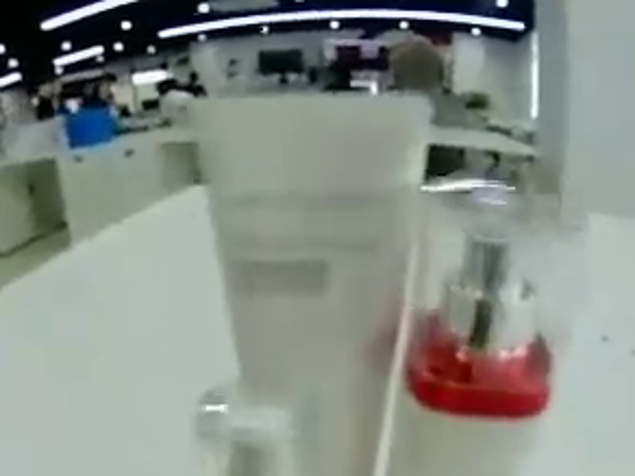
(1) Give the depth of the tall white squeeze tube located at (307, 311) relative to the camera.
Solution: Approximately 11.6 centimeters.
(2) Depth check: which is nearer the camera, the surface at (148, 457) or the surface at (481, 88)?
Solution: The surface at (148, 457).
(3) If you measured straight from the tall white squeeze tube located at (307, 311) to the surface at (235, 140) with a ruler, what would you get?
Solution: Approximately 4.7 centimeters.
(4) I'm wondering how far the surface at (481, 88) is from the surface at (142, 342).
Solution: Approximately 527.5 centimeters.
